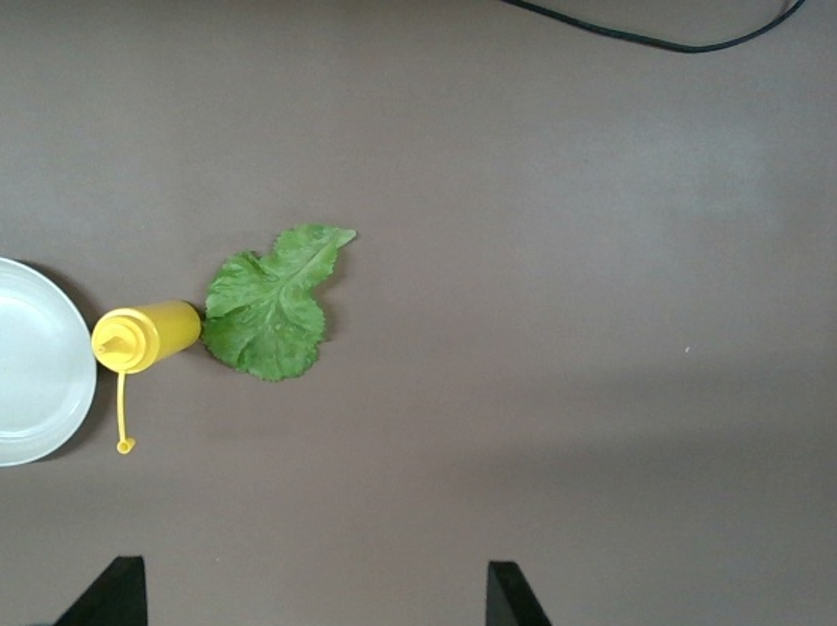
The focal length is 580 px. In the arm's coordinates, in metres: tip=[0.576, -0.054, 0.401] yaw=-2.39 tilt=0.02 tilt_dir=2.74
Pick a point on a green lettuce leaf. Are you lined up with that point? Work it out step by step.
Green lettuce leaf: pixel (263, 329)
Spot straight below the gripper: (342, 370)
Gap right in the picture ≈ -0.071 m
Gap up in the picture ≈ 0.042 m
Picture right, in the arm's axes = (cos(yaw), sin(yaw)) = (cos(-2.39), sin(-2.39)) = (-0.731, -0.683)
Picture up, in the arm's axes = (-sin(yaw), cos(yaw)) = (0.683, -0.731)
Move = gap right × picture right + gap up × picture up = -0.071 × (-0.731, -0.683) + 0.042 × (0.683, -0.731) = (0.081, 0.018) m
New position = tip + move = (0.576, -0.054) + (0.081, 0.018) = (0.657, -0.036) m
Distance to move = √(0.081² + 0.018²) = 0.083 m
Lined up (within 0.02 m)? 0.083 ≥ 0.02, so no
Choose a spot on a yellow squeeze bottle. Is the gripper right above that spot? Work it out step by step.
Yellow squeeze bottle: pixel (134, 338)
Spot straight below the gripper: (342, 370)
Gap right in the picture ≈ -0.142 m
Gap up in the picture ≈ 0.046 m
Picture right, in the arm's axes = (cos(yaw), sin(yaw)) = (cos(-2.39), sin(-2.39)) = (-0.731, -0.683)
Picture up, in the arm's axes = (-sin(yaw), cos(yaw)) = (0.683, -0.731)
Move = gap right × picture right + gap up × picture up = -0.142 × (-0.731, -0.683) + 0.046 × (0.683, -0.731) = (0.135, 0.063) m
New position = tip + move = (0.576, -0.054) + (0.135, 0.063) = (0.711, 0.009) m
Distance to move = √(0.135² + 0.063²) = 0.149 m
Lined up (within 0.02 m)? 0.149 ≥ 0.02, so no
